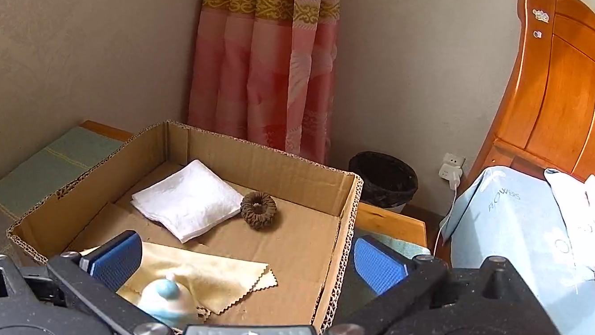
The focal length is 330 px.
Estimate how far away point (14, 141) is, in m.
0.389
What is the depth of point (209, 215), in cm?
33.7
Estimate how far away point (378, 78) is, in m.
1.051
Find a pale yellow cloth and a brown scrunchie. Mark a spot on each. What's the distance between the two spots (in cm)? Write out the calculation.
Pale yellow cloth: pixel (217, 282), depth ≈ 27.0 cm
Brown scrunchie: pixel (259, 207), depth ≈ 36.5 cm
Difference in the image plane ≈ 6.4 cm
Depth difference = 36.5 - 27.0 = 9.5 cm
Straight-line distance = √(difference in the image plane² + depth difference²) = √(6.4² + 9.5²) = 11.5 cm
